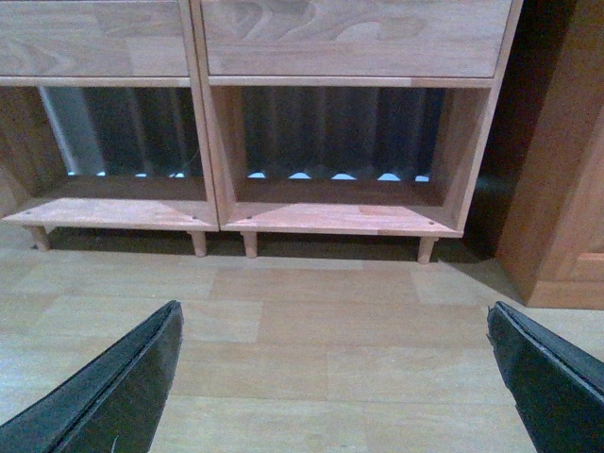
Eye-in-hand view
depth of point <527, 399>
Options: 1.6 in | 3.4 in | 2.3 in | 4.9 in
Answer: 3.4 in
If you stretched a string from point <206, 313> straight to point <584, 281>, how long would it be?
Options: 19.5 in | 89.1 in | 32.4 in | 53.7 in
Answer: 32.4 in
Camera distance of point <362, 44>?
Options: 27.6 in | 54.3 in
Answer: 27.6 in
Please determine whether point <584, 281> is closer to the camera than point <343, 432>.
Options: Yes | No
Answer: No
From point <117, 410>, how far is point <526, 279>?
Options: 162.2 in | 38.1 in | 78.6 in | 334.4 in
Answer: 38.1 in
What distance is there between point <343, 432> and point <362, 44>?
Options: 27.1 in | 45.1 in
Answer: 27.1 in
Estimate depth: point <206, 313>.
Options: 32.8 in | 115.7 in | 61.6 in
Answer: 32.8 in
